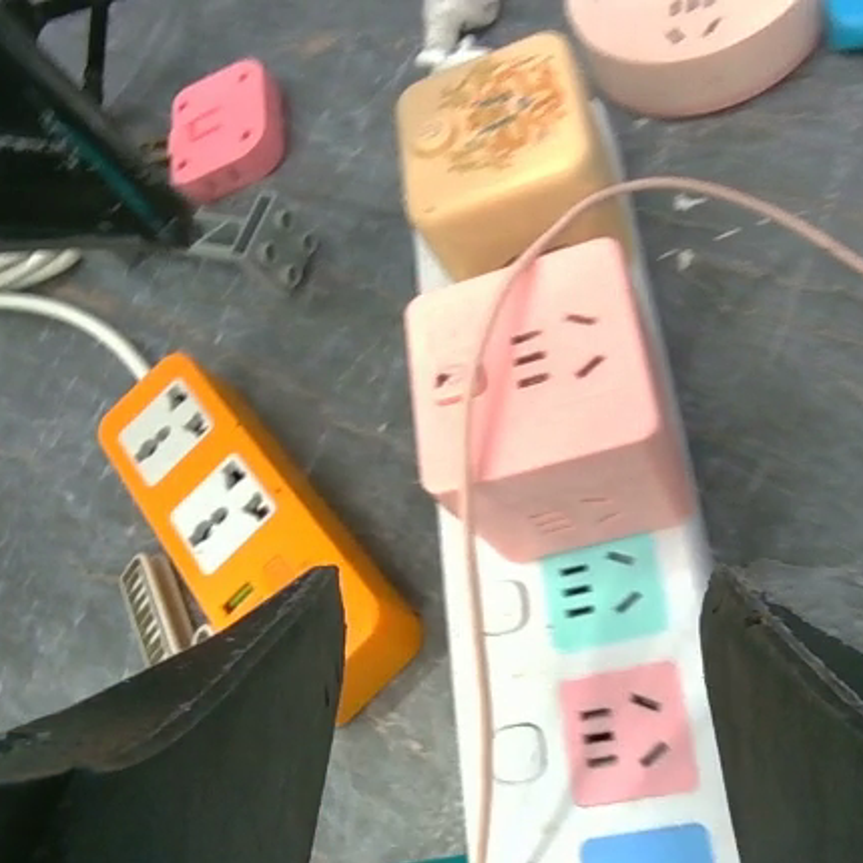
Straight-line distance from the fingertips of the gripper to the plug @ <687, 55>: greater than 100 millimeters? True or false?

True.

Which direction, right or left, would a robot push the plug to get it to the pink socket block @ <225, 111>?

Left.

